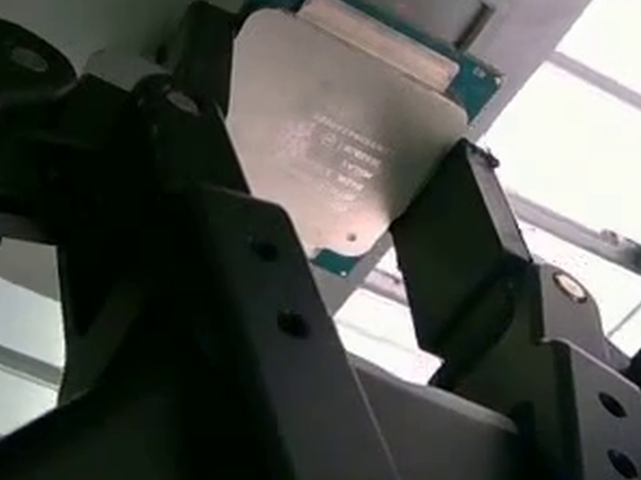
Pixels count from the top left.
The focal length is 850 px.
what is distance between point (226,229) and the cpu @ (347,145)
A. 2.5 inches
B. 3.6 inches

A

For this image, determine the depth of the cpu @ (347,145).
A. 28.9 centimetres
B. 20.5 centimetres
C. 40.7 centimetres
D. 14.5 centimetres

D

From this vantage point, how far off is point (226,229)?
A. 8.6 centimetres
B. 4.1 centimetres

A

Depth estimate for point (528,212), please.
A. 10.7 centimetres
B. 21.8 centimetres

B

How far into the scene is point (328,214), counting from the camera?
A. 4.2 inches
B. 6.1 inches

B

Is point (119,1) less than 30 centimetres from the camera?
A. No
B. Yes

B

